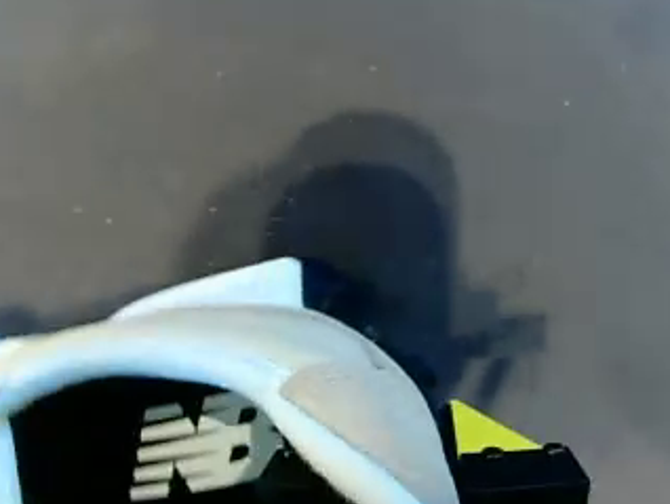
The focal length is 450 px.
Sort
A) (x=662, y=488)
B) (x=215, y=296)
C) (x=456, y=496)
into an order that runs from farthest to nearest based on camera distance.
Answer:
1. (x=662, y=488)
2. (x=215, y=296)
3. (x=456, y=496)

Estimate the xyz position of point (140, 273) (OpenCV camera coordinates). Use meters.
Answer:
(-0.082, 0.009, 0.173)

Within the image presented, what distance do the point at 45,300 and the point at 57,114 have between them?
0.276ft

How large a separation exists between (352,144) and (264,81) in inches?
1.80

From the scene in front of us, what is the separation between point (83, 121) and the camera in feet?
0.573

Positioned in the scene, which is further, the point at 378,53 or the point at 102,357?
the point at 378,53

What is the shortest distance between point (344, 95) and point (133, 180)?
0.309 feet

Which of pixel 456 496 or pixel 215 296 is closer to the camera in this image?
pixel 456 496

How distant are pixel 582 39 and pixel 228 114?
0.160m

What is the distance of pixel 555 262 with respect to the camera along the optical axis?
165 millimetres

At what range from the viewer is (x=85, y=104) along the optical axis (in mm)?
175

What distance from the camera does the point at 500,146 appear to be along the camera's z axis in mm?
166

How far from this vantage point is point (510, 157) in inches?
6.53

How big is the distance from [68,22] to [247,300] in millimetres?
176

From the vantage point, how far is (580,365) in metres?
0.164

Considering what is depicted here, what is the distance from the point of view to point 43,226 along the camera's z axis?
0.576 ft

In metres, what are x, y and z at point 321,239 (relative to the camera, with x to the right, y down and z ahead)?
(-0.005, -0.005, 0.169)

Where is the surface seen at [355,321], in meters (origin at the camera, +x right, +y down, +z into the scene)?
(0.007, 0.026, 0.168)

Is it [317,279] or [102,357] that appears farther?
[317,279]

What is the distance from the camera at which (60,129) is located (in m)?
0.175

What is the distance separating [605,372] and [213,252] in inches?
6.79

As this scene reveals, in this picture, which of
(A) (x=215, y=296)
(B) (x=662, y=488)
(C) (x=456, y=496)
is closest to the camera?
(C) (x=456, y=496)

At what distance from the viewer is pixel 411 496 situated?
74mm
